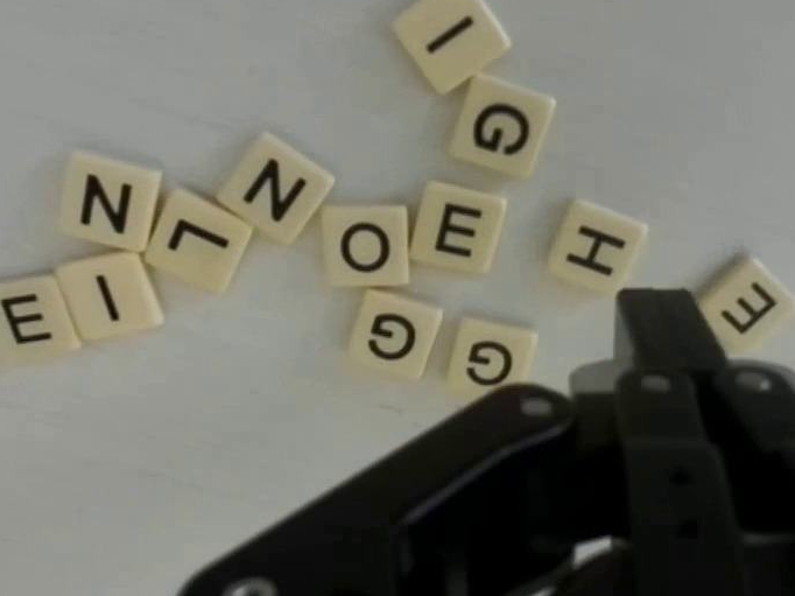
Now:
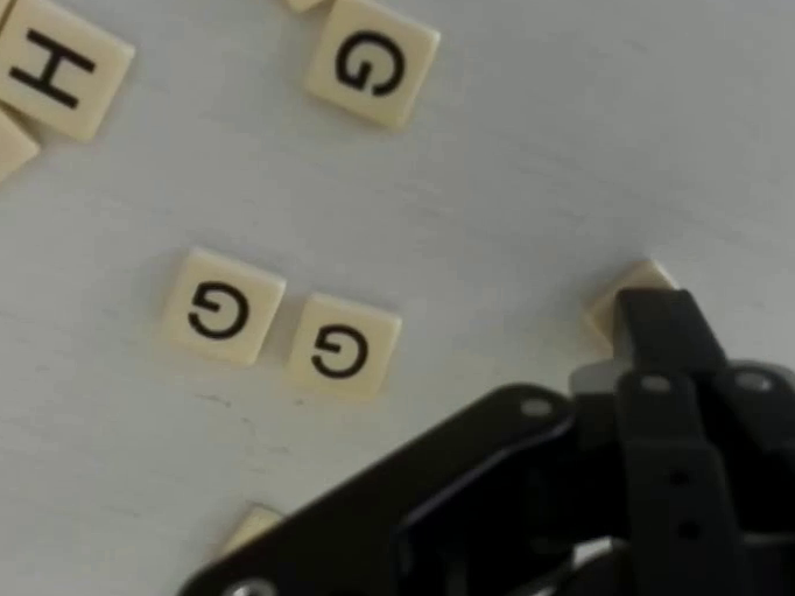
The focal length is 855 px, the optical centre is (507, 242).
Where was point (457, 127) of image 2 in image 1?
[574, 172]
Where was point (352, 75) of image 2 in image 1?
[487, 140]
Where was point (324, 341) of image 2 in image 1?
[476, 355]
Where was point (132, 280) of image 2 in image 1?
[322, 317]
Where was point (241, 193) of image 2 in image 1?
[404, 241]
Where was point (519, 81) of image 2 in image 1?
[623, 129]
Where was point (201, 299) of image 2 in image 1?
[377, 328]
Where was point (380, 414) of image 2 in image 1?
hidden
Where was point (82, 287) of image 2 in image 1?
[284, 326]
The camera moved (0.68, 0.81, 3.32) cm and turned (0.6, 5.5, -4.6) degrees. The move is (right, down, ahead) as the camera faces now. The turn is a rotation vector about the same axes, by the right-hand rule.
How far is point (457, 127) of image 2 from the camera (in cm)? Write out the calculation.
Match in image 1: (574, 172)
Lens distortion: small
Without the rotation = (574, 172) rotated by (-0.6, -5.5, 4.6) degrees = (497, 184)
Shift in y = 184 - 127 = 57 px
Pixels from centre = 184 - 242 = -58 px
Depth = (focal length * move down - pixels from centre * move ahead) / shift = (855 * 0.81 - (-58) * 3.32) / 57 = (692.55 - (-192.56)) / 57 = 885.11 / 57 = 15.5 cm
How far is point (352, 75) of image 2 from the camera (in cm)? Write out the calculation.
Match in image 1: (487, 140)
Lens distortion: small
Without the rotation = (487, 140) rotated by (-0.6, -5.5, 4.6) degrees = (413, 144)
Shift in y = 144 - 75 = 69 px
Pixels from centre = 144 - 242 = -98 px
Depth = (focal length * move down - pixels from centre * move ahead) / shift = (855 * 0.81 - (-98) * 3.32) / 69 = (692.55 - (-325.36)) / 69 = 1017.91 / 69 = 14.8 cm
